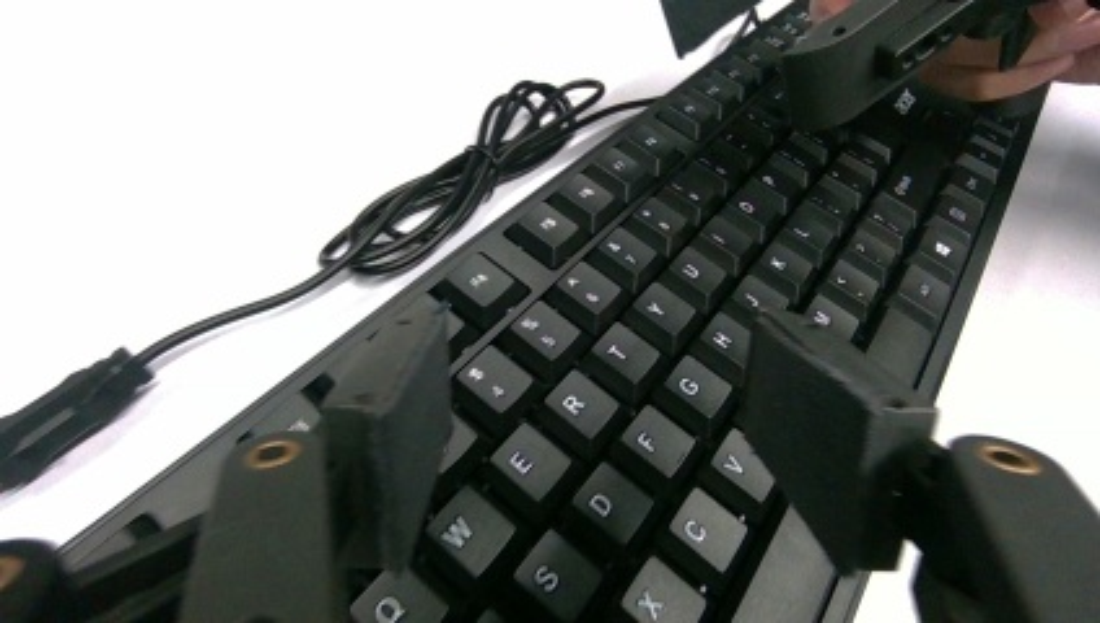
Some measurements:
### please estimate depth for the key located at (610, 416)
roughly 13.2 cm

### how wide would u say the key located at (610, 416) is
roughly 1.6 cm

